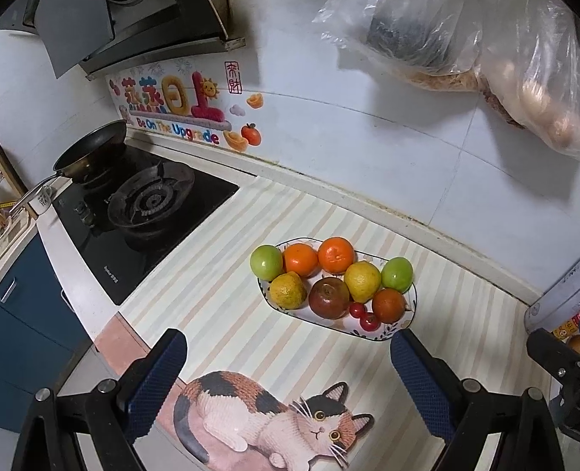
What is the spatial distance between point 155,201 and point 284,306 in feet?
1.438

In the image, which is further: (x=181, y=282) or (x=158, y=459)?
(x=158, y=459)

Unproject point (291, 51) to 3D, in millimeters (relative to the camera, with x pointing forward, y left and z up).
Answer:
(378, -4, 327)

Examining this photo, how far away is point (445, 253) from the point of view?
472 millimetres

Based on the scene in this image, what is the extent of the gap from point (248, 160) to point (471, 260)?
0.569 metres

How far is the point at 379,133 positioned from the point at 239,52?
0.322 metres

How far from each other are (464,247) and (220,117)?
2.087 ft

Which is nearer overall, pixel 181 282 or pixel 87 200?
pixel 181 282

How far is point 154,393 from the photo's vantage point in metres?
0.074

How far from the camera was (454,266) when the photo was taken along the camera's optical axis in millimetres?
461

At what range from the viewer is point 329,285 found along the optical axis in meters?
0.379

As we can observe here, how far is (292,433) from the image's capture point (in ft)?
0.962

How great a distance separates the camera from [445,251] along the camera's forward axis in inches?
18.48

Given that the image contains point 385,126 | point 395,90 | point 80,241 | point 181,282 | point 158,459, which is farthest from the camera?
point 158,459

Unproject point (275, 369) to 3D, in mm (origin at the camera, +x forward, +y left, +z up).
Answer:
(360, 21, -203)

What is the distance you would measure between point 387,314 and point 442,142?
28.7 cm

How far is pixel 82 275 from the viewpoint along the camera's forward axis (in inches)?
18.88

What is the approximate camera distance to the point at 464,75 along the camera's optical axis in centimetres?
22.6

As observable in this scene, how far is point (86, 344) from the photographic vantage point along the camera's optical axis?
3.412ft

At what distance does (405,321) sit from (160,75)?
85.3cm

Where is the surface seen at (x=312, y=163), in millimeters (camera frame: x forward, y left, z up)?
(552, -48, 156)

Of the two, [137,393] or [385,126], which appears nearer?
[137,393]

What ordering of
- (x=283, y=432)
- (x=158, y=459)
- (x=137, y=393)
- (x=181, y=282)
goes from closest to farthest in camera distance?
1. (x=137, y=393)
2. (x=283, y=432)
3. (x=181, y=282)
4. (x=158, y=459)
